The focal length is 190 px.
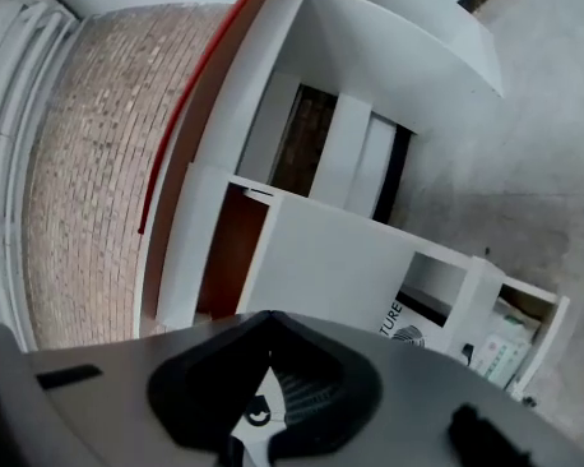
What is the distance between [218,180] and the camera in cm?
29.6

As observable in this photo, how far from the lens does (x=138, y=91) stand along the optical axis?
69.2 cm

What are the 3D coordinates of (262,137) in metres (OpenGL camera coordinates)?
(-0.110, 0.368, -0.672)

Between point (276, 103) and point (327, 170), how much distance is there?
1.090ft

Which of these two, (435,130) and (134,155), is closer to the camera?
(435,130)

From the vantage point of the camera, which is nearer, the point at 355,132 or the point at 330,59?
the point at 330,59

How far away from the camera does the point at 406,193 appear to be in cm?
80.6

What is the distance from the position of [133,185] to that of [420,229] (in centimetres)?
133.1

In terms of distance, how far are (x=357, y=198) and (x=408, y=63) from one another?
0.565 meters

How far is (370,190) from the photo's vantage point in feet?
2.813

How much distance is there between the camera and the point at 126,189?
2.551 ft

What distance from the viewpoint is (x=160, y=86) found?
0.707 m

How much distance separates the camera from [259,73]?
0.284m

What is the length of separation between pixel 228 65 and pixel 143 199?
0.844 meters

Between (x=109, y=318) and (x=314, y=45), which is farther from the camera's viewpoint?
(x=109, y=318)

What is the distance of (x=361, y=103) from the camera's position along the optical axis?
2.240 ft

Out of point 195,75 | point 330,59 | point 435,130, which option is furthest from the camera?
point 435,130

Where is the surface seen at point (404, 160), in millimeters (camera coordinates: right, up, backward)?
(565, 351, -852)

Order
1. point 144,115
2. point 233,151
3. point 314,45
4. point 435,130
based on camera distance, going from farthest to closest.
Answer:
point 144,115, point 435,130, point 314,45, point 233,151

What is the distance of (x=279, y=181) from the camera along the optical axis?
0.859 m

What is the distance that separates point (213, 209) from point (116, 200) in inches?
37.20

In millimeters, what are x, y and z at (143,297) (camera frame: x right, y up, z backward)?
(-244, -113, -260)

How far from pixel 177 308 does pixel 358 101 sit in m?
0.926
